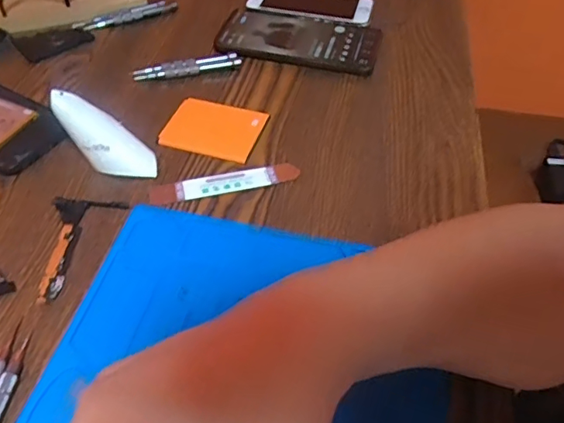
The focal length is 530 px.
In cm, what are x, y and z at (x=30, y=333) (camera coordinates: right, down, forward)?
(-15.6, 7.6, 32.5)

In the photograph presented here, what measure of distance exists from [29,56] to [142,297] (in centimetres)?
33.3

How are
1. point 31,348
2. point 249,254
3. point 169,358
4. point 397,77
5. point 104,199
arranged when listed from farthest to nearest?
point 397,77, point 104,199, point 249,254, point 31,348, point 169,358

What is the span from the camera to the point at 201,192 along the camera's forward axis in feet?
1.341

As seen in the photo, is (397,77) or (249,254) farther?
(397,77)

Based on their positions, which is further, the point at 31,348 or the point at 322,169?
the point at 322,169

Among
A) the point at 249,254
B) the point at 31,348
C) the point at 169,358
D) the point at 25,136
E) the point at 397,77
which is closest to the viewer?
the point at 169,358

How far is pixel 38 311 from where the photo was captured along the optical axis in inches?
13.24

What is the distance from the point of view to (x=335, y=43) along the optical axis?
0.543 metres

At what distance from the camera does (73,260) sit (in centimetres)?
36.2

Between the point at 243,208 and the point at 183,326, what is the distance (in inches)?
4.07

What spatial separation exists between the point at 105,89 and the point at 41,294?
0.226 meters

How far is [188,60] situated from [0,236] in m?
0.240

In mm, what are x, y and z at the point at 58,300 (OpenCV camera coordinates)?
(-146, 58, 342)

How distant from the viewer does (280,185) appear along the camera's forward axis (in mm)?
418

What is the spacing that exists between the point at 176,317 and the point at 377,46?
0.349m

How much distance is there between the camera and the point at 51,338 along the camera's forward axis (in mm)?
325

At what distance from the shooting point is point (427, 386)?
289 millimetres

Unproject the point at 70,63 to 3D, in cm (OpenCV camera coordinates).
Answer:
(-21.1, -14.8, 52.2)

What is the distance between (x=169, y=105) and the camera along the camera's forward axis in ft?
1.579

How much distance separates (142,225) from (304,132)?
0.552 ft

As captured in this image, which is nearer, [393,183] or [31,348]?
[31,348]

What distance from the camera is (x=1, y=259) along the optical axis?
362 mm
